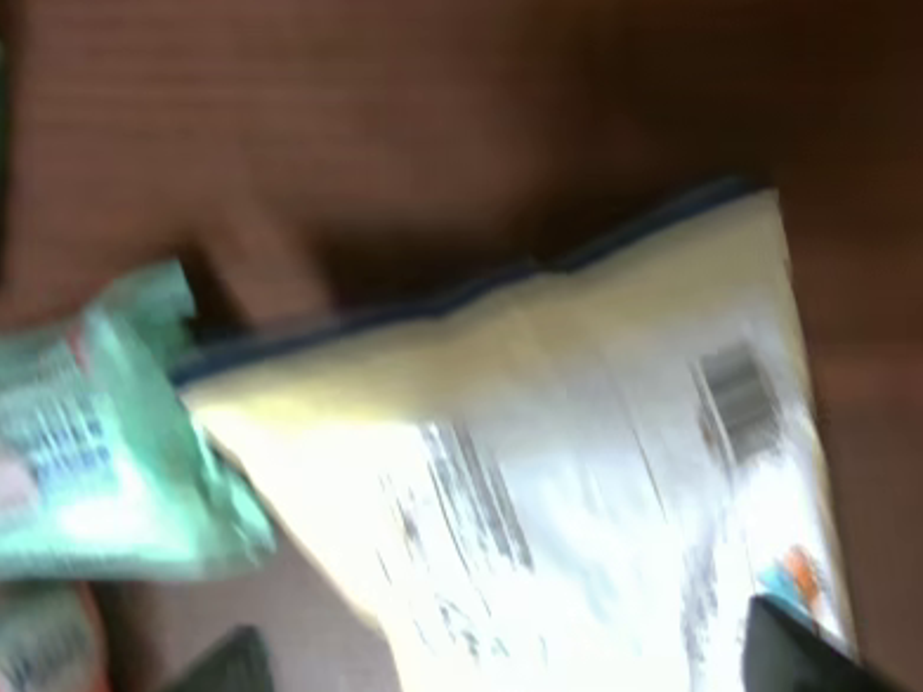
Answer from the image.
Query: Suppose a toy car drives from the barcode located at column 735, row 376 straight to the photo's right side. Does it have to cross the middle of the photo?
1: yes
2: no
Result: 2
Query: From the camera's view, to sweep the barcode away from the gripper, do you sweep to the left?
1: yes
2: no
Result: 2
